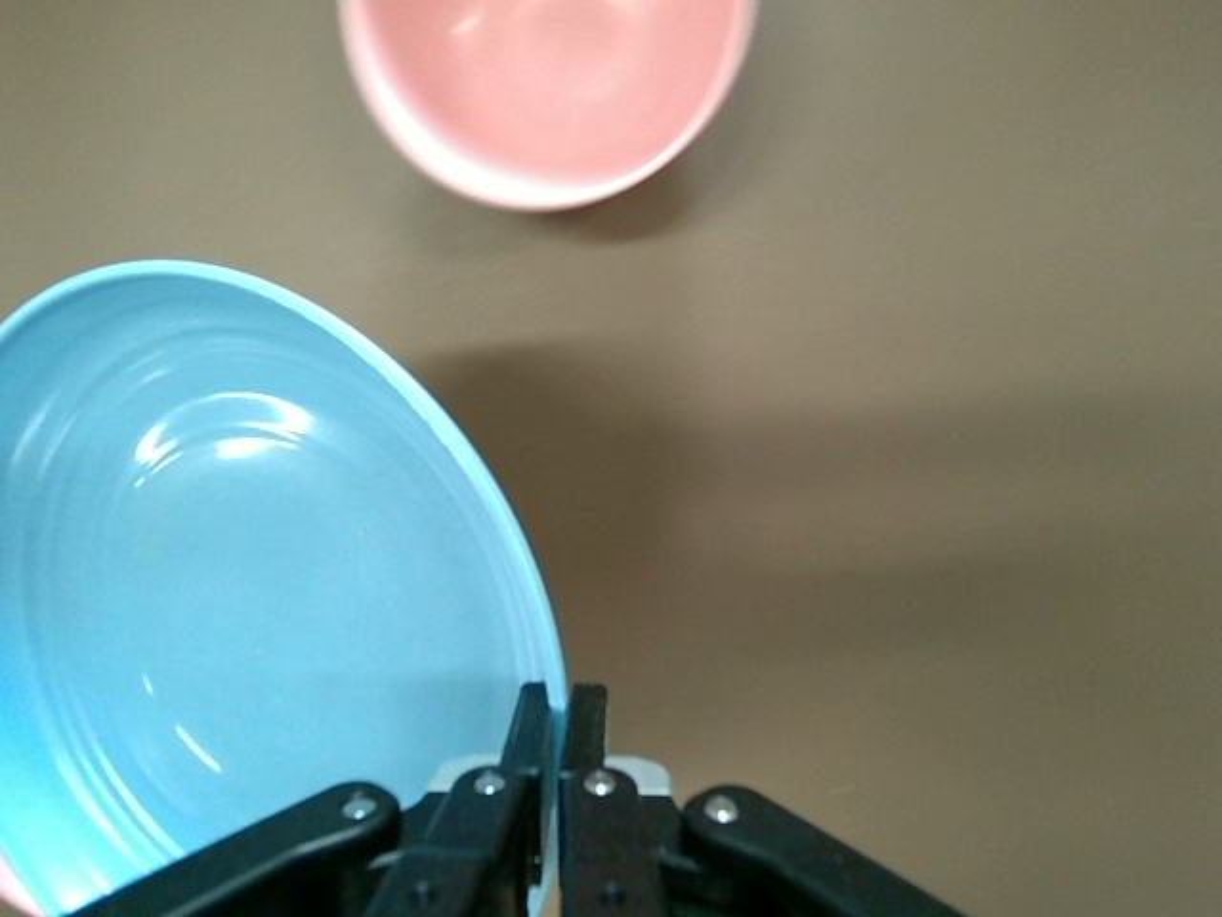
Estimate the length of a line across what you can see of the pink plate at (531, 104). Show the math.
Real span ≈ 12.2 cm
Edge pixels: (367, 105), (718, 105)
Span in the image = 718 - 367 = 351 px
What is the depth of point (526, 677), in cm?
17.8
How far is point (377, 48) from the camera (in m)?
0.259
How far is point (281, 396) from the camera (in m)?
0.187
